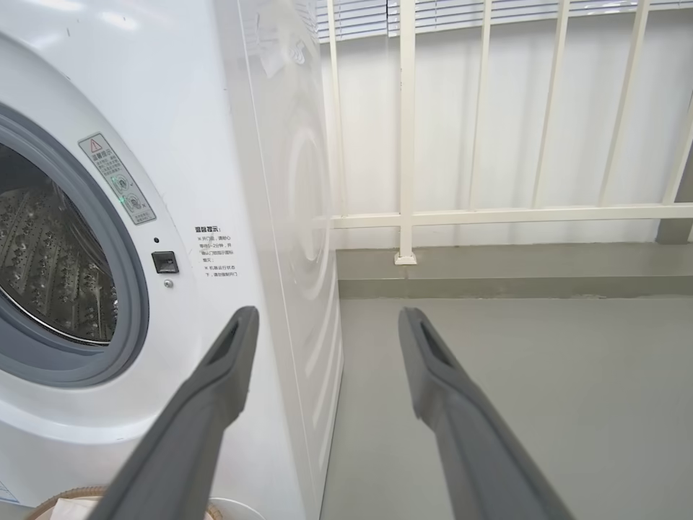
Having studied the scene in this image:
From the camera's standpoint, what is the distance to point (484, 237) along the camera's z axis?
1450mm

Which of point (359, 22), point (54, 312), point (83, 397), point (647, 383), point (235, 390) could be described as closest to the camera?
point (235, 390)

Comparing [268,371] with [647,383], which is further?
[647,383]

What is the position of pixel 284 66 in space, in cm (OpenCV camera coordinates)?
(-6.9, -21.1, 39.4)

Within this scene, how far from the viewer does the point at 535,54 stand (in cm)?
118.0

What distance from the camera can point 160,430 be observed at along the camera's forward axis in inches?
2.53

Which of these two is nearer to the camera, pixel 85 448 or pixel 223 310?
pixel 223 310

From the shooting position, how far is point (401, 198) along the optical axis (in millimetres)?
1239

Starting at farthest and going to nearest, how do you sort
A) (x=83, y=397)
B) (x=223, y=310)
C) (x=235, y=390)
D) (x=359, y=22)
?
1. (x=359, y=22)
2. (x=83, y=397)
3. (x=223, y=310)
4. (x=235, y=390)

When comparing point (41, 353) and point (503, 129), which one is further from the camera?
point (503, 129)

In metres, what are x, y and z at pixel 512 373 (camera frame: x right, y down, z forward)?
(0.405, 0.279, 0.878)

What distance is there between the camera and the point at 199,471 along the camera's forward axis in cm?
6.1

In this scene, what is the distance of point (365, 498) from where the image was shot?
0.587 metres

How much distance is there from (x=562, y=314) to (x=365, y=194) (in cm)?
77.1

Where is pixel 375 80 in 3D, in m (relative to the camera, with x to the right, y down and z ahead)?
(0.093, -0.606, 1.248)

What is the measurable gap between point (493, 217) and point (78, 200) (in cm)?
123.1

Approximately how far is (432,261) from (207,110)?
1.163m

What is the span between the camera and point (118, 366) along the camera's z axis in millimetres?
395

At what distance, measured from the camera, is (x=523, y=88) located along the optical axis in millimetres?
1215

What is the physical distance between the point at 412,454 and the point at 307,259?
1.488ft

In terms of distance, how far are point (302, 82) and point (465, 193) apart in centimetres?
100.6

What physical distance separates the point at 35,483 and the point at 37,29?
0.655m

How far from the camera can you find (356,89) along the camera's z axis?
1.265 metres
